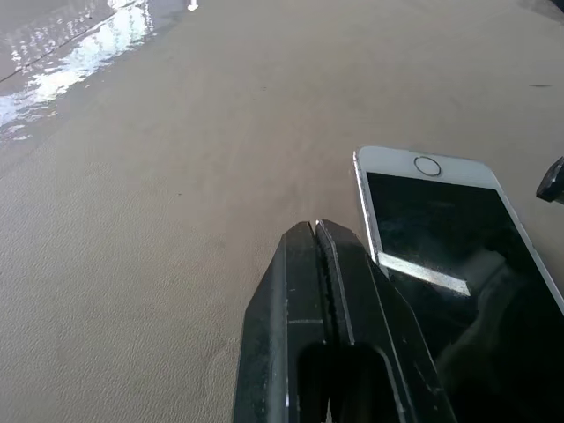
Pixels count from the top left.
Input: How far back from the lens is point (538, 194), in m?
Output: roughly 0.13 m
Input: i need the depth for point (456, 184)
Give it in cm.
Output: roughly 13 cm
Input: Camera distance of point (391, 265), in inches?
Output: roughly 4 in
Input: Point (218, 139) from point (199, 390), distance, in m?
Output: roughly 0.10 m
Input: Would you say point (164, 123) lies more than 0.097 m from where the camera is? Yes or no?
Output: yes
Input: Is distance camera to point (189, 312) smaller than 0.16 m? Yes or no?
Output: yes
